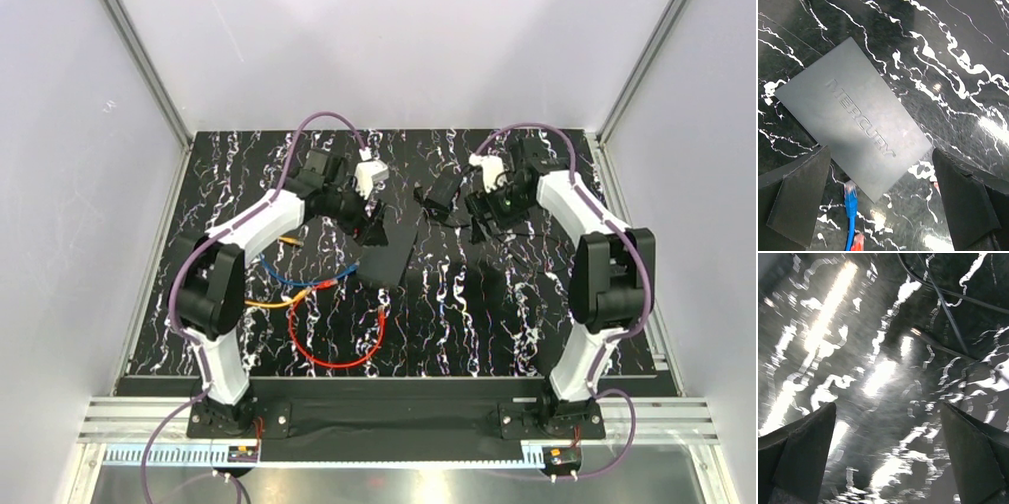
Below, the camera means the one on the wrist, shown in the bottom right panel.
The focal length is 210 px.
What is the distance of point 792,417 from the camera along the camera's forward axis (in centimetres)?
28.7

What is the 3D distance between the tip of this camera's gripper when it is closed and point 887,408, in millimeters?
97

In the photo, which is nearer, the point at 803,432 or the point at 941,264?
the point at 803,432

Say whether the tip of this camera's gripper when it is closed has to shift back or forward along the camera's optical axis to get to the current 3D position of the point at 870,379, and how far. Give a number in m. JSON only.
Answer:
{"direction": "forward", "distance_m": 0.087}

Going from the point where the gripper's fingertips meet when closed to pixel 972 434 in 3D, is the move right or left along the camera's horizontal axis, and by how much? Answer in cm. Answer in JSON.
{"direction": "right", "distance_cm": 3.9}

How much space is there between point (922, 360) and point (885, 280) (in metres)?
0.086

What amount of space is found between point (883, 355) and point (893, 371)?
0.068 ft

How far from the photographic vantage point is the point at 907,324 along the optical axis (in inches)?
8.03

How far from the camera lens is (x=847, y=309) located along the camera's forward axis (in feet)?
0.698

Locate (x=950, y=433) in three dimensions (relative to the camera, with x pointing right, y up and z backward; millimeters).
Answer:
(43, -35, -128)

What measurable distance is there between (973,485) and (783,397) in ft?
0.837

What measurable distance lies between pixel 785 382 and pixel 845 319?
12.0cm

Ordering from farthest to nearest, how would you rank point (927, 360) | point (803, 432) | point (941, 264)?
1. point (927, 360)
2. point (941, 264)
3. point (803, 432)

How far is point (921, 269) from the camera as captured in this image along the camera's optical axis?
0.183 meters

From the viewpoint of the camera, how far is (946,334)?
199 mm

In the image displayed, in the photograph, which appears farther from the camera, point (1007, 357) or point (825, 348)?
point (825, 348)

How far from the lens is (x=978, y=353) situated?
0.198m

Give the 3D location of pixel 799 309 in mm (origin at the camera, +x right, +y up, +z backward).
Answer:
(-92, 75, -226)

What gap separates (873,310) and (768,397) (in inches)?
7.56

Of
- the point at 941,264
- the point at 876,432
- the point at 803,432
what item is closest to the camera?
the point at 803,432

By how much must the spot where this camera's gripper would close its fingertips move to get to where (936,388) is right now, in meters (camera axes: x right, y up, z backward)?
(0.055, 0.010, -0.072)

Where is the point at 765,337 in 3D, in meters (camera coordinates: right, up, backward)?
(-0.142, 0.049, -0.249)

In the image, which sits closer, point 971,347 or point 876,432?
point 971,347

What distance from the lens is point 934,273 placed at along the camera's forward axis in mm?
182

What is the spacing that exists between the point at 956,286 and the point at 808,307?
0.152 metres

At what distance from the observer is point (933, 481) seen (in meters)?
0.271

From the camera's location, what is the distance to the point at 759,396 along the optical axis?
28.7 centimetres
